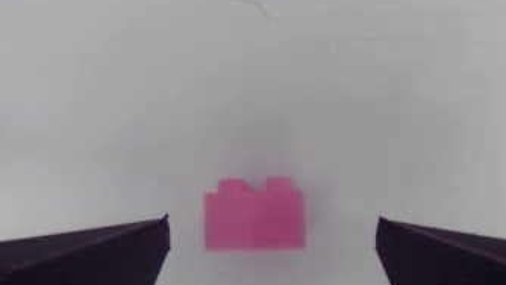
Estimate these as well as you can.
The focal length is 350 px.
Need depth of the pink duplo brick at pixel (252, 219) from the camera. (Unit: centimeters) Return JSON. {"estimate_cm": 10.5}
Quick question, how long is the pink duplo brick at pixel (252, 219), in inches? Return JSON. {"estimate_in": 1.2}
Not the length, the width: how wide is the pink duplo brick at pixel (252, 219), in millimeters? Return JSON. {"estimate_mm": 19}
